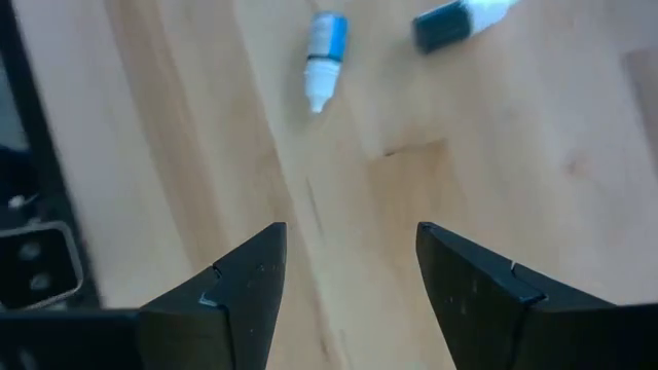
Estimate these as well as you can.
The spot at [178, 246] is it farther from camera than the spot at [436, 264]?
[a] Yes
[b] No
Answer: a
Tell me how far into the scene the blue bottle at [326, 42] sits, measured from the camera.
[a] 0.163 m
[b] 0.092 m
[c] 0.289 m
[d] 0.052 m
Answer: a
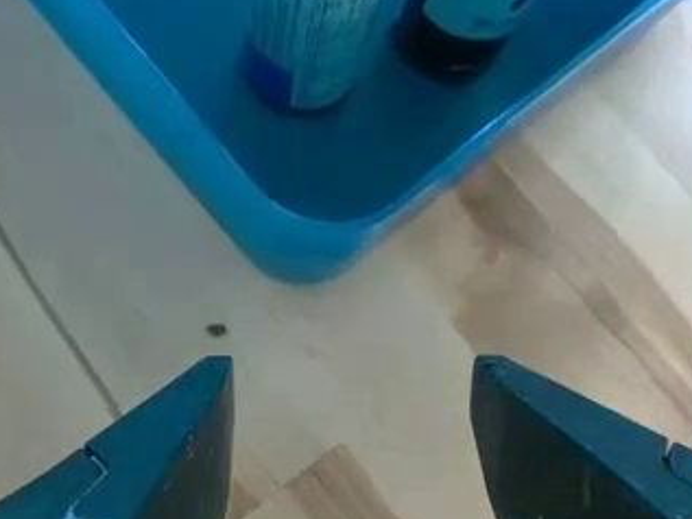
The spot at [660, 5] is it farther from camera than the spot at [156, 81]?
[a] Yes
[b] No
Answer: a
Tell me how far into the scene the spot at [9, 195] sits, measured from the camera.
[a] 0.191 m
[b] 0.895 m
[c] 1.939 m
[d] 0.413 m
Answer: a
